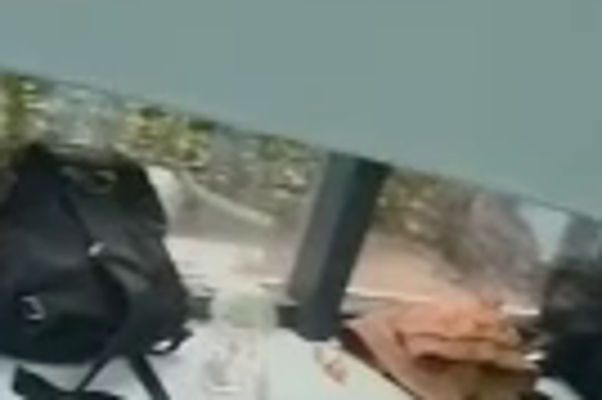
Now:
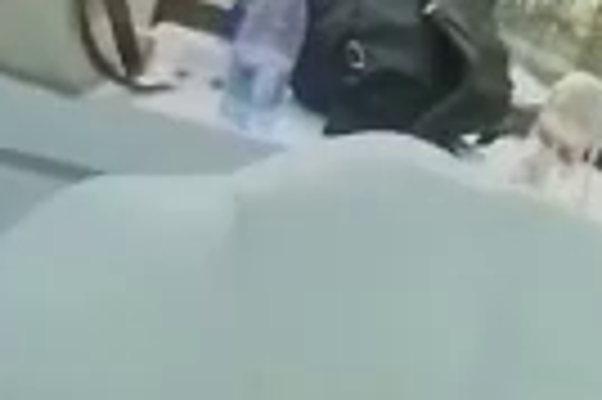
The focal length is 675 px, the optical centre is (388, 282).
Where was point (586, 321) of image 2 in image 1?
out of view
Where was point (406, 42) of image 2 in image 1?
[79, 285]
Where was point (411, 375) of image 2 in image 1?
out of view
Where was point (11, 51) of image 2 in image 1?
out of view
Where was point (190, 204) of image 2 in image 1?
out of view
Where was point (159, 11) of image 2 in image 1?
out of view
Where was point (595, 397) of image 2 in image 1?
out of view
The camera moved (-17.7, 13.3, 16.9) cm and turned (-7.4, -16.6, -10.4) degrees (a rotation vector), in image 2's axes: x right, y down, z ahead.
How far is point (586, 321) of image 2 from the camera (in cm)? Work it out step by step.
In image 1: out of view, so can't triangulate
Depth by eye ≈ 60.1 cm
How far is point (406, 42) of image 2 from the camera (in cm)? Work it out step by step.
In image 1: (79, 285)
Lens distortion: too large to triangulate
Depth by eye ≈ 85.6 cm
